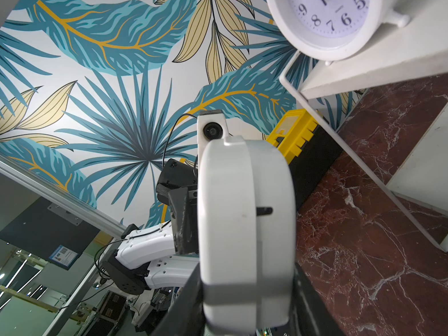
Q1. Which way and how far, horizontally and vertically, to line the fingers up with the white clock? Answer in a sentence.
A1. The end effector points straight at the white clock after shifting 6.0 cm to the right and 11.0 cm up.

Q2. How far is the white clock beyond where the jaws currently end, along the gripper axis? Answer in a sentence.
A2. The approach depth from the fingertips to the white clock is about 11.0 cm.

